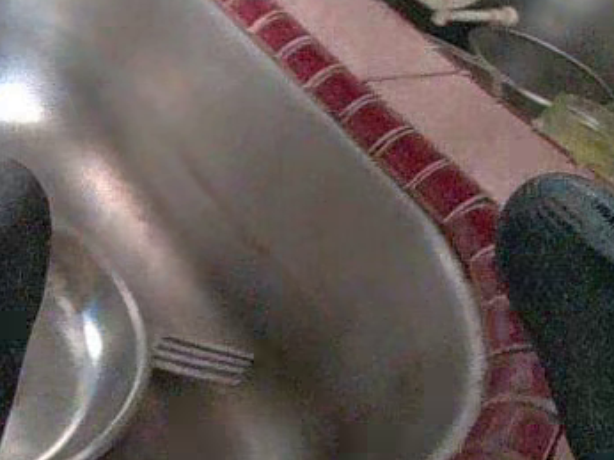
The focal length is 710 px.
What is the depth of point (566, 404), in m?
0.085
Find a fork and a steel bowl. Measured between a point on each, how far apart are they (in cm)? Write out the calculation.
Fork: at (199, 357), depth ≈ 32.5 cm
Steel bowl: at (75, 356), depth ≈ 31.7 cm
Offset across the image ≈ 5.5 cm
Depth offset = 32.5 - 31.7 = 0.8 cm
Total distance = √(offset across the image² + depth offset²) = √(5.5² + 0.8²) = 5.6 cm
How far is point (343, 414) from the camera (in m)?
0.272
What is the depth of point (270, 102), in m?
0.295
